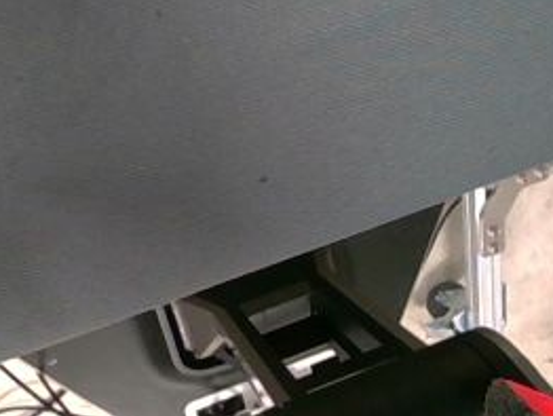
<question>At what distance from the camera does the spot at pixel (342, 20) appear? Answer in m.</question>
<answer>Approximately 0.197m.</answer>
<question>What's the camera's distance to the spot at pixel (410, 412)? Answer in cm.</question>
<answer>The camera is 50.3cm from the spot at pixel (410, 412).</answer>
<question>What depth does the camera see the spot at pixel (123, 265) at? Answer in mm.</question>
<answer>It's 204mm away.</answer>
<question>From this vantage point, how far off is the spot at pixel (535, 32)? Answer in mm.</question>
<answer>The camera is 218mm from the spot at pixel (535, 32).</answer>
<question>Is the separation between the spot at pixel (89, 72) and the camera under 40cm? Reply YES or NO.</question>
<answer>YES.</answer>
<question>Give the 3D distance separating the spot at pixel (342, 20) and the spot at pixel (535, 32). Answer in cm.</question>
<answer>My estimate is 5.3cm.</answer>
